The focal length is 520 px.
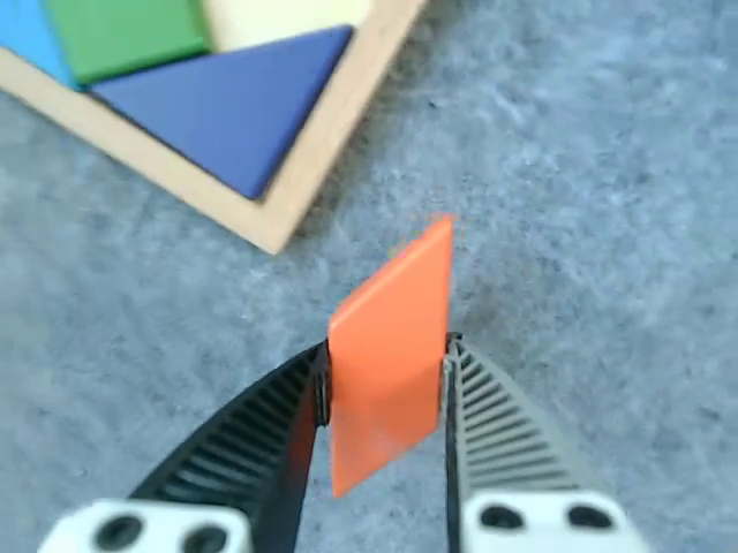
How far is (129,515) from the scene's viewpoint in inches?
2.92

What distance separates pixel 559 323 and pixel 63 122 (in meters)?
0.14

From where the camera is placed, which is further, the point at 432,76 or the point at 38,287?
the point at 38,287

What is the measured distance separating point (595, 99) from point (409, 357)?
7.2 cm

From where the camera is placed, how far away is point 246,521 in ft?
0.24

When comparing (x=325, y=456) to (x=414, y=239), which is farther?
(x=325, y=456)

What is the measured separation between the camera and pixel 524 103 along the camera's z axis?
0.393 feet

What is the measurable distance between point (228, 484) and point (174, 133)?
8.4cm

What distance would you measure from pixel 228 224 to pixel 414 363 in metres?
0.06

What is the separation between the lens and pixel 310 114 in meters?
0.12

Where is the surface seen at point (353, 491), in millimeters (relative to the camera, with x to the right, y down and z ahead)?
(-5, 70, 171)

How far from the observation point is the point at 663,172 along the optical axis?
0.390ft

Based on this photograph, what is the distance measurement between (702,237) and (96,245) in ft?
0.52

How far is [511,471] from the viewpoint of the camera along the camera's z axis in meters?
0.08

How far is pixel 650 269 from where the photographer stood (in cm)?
12.7

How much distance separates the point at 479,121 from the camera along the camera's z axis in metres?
0.12

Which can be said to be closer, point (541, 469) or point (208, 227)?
point (541, 469)

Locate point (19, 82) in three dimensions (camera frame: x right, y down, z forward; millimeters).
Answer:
(-86, -48, 128)

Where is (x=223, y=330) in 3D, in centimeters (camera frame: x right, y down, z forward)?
(-4.4, 1.6, 15.6)

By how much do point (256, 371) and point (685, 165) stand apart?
126 millimetres

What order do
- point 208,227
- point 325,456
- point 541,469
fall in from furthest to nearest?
point 325,456, point 208,227, point 541,469

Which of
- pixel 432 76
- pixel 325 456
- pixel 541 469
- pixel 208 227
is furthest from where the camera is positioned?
pixel 325 456

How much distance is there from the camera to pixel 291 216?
0.13 m
